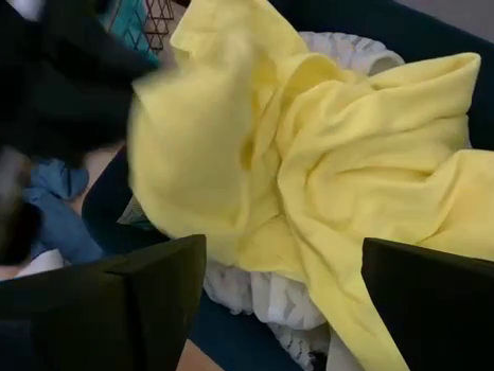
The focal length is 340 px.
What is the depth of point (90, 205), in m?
0.23
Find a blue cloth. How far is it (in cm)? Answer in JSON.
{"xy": [58, 183], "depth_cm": 40.1}
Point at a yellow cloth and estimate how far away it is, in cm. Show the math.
Location: (299, 157)
Edges: (281, 273), (434, 60)
Size in the image = sqrt((434 - 281)^2 + (273 - 60)^2) = 262 px
Actual size: about 19.0 cm
Distance from the camera = focal length * actual size / size in the image = 340 * 19.0 / 262 = 24.7 cm
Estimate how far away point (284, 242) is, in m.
0.24
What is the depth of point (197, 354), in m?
0.33
